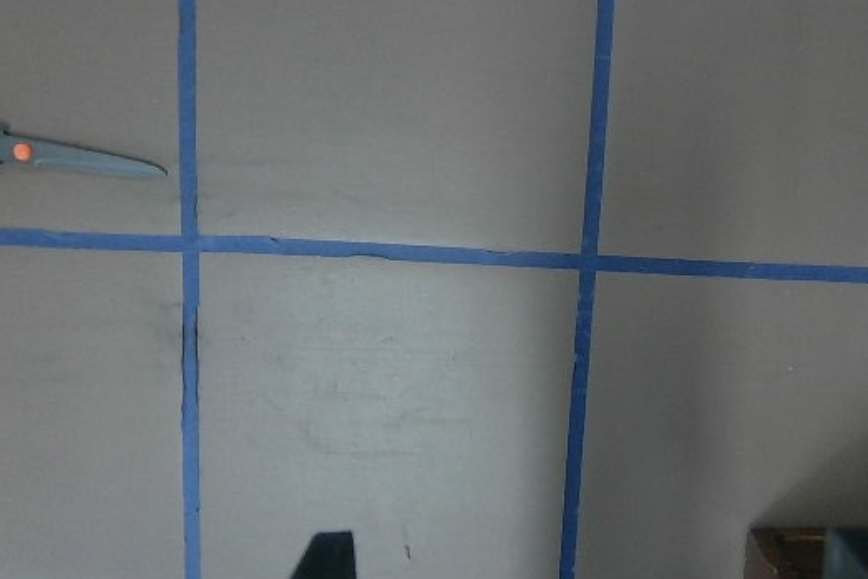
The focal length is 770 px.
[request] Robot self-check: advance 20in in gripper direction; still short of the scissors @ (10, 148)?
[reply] no
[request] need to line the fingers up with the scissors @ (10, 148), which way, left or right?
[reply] left
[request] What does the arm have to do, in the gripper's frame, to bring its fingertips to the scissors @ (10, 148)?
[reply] left by 12.4in; up by 3.9in; forward by 11.9in
